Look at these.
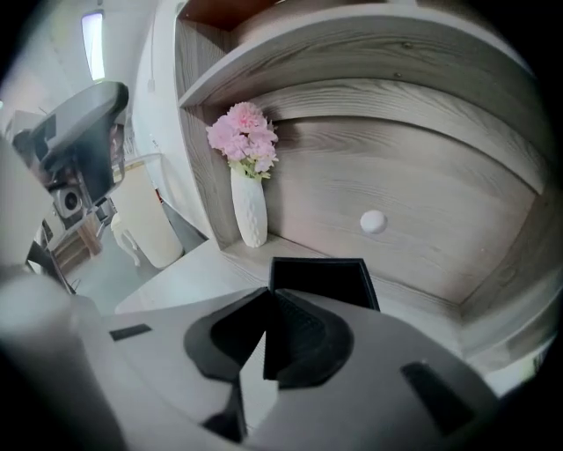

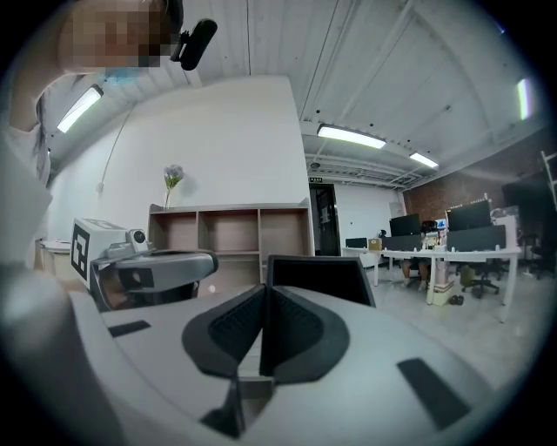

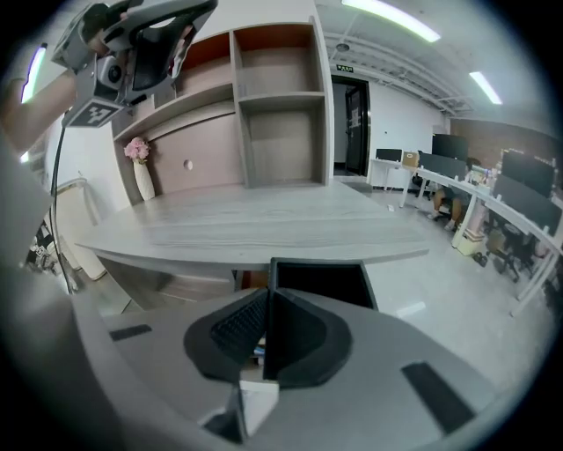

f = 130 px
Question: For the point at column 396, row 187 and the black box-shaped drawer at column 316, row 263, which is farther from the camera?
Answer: The point at column 396, row 187

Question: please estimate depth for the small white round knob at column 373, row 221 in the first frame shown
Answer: 21.2 cm

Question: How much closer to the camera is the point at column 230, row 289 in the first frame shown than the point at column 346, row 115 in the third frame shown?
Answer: 246.3 cm

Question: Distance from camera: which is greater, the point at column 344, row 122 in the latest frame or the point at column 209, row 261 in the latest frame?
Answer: The point at column 344, row 122 in the latest frame

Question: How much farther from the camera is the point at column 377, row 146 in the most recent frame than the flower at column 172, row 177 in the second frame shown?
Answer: 179.4 cm

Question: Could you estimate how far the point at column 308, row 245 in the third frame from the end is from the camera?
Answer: 33.3 cm

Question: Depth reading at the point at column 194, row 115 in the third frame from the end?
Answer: 18.0 cm

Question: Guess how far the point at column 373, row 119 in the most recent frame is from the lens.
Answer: 212.7 cm

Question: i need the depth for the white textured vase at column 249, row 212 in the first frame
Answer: 28.6 cm

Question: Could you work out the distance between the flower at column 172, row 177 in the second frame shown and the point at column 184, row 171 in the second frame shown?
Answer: 18.9 cm

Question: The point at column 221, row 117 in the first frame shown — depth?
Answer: 18.1 cm

